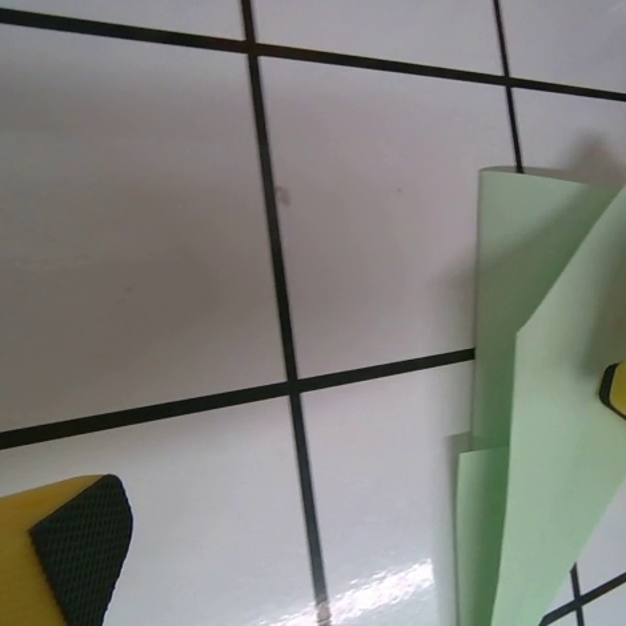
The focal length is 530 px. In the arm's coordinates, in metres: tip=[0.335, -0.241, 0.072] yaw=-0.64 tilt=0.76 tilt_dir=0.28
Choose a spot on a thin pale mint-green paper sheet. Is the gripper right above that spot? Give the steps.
Thin pale mint-green paper sheet: at (561, 245)
Spot straight below the gripper: (270, 454)
Gap right in the picture ≈ 0.116 m
Gap up in the picture ≈ 0.072 m
Picture right, in the arm's axes = (cos(yaw), sin(yaw)) = (cos(-0.64), sin(-0.64)) = (0.802, -0.597)
Picture up, in the arm's axes = (-sin(yaw), cos(yaw)) = (0.597, 0.802)
Move = gap right × picture right + gap up × picture up = 0.116 × (0.802, -0.597) + 0.072 × (0.597, 0.802) = (0.136, -0.012) m
Goal = tip + move = (0.335, -0.241) + (0.136, -0.012) = (0.471, -0.253) m
Distance to move = √(0.136² + (-0.012)²) = 0.137 m
Lined up (within 0.02 m)? 0.137 ≥ 0.02, so no
